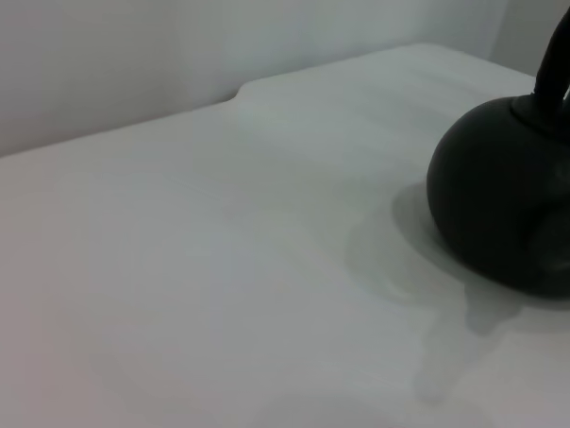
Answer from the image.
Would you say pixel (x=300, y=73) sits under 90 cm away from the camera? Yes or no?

yes

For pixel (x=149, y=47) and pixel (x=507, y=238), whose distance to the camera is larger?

Pixel (x=149, y=47) is more distant.

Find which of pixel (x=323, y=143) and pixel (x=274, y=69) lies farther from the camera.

Pixel (x=274, y=69) sits farther back.

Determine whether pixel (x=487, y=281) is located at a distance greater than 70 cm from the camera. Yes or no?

no

